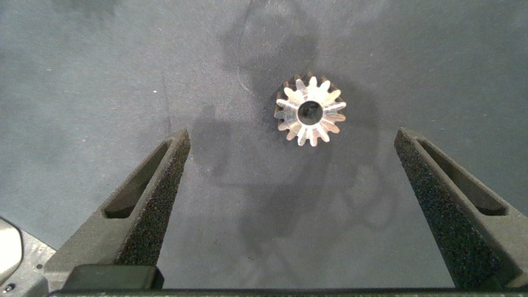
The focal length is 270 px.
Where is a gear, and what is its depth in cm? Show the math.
Position in the image: (308, 114)
Edges: (308, 138), (312, 76)
Span in pixels = sqrt((312 - 308)**2 + (138 - 76)**2) = 62 px
True span ~ 3.7 cm
Distance from the camera = focal length * true span / span in pixels = 270 * 3.7 / 62 = 16.1 cm
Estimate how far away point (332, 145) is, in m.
0.19
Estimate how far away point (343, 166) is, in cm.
19.9
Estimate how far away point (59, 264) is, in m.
0.06
